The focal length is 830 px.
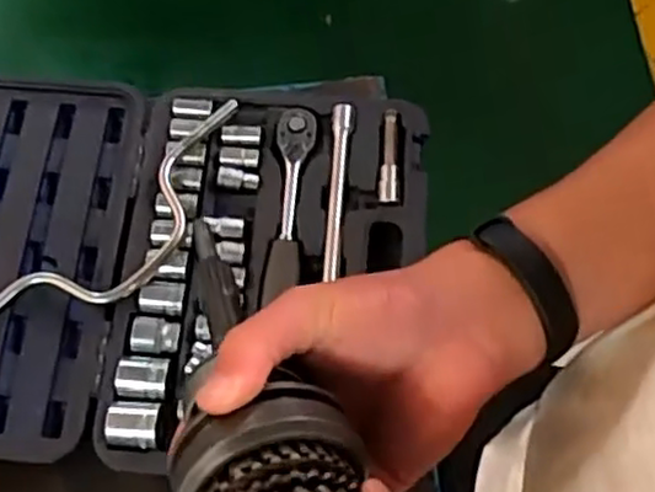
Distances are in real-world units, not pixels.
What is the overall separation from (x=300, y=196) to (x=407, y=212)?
102 millimetres

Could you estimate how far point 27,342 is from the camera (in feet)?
2.456

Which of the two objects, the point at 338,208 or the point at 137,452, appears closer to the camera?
the point at 137,452

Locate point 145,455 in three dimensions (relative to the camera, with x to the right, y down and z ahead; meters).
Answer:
(-0.152, 0.176, 0.686)

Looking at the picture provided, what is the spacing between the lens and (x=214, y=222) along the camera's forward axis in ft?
2.495

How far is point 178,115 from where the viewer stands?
2.657 ft

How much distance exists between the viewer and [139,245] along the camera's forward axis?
76.5 cm

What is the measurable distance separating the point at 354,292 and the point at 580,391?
121 millimetres

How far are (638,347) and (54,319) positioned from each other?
0.548m

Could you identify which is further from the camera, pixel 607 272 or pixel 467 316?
pixel 607 272

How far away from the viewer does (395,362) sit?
0.320 meters

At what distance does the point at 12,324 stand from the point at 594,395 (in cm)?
55.9

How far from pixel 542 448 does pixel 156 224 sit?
1.595 ft

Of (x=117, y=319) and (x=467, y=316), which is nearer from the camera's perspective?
(x=467, y=316)

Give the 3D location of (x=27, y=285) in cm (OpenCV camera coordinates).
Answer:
(-27.1, 3.6, 73.6)

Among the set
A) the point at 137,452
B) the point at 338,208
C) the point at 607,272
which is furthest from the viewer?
the point at 338,208

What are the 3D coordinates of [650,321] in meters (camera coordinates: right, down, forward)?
(0.140, 0.033, 0.365)

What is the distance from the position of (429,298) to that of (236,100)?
52.5 centimetres

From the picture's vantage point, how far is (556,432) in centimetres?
36.8

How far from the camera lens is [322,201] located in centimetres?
77.4

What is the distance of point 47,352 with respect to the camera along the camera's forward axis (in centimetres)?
74.6

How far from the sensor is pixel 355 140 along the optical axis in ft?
2.599

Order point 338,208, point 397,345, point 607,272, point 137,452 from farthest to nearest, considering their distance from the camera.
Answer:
1. point 338,208
2. point 137,452
3. point 607,272
4. point 397,345
